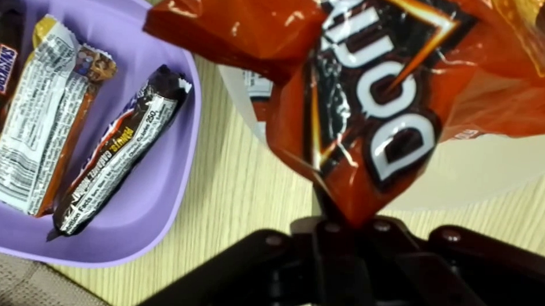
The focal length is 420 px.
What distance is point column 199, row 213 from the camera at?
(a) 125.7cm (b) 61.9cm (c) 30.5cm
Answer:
c
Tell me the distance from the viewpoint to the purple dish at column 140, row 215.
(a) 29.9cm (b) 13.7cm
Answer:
a
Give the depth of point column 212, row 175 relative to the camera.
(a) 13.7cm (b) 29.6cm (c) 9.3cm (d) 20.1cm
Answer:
b
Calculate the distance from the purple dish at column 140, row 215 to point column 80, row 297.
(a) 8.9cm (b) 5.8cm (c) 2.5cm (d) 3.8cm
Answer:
a
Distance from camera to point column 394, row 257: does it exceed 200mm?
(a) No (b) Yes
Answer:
a
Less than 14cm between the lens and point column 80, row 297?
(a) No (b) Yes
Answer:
a
